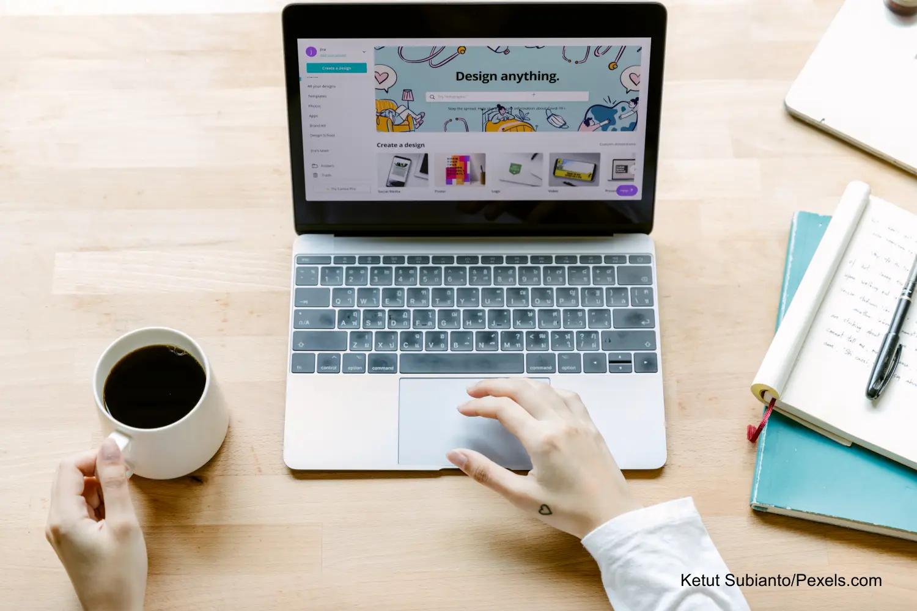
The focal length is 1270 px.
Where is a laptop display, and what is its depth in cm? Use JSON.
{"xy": [475, 129], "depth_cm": 95.5}
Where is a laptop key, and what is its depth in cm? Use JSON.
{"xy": [462, 363], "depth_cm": 95.4}
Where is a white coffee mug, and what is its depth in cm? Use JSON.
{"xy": [177, 435], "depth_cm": 87.3}
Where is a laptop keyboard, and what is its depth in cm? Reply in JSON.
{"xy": [475, 314], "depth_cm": 96.8}
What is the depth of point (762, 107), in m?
1.074
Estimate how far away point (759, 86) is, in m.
1.083
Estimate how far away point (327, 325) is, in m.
0.965
